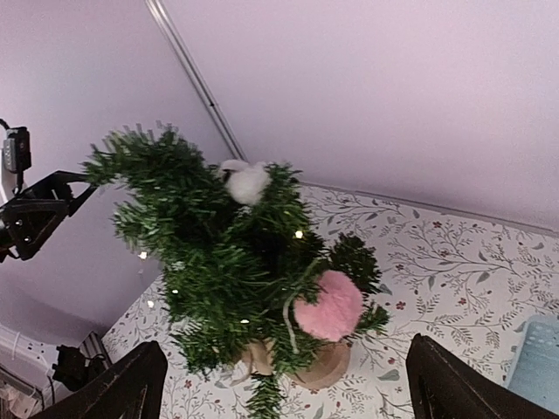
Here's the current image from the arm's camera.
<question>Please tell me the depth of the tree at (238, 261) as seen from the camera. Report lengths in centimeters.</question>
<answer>approximately 20.9 cm</answer>
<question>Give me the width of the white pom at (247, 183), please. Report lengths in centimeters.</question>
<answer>approximately 3.4 cm</answer>
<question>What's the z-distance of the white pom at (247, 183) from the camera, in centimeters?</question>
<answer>approximately 23.9 cm</answer>
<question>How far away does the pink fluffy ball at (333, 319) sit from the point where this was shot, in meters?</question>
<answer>approximately 0.225 m</answer>
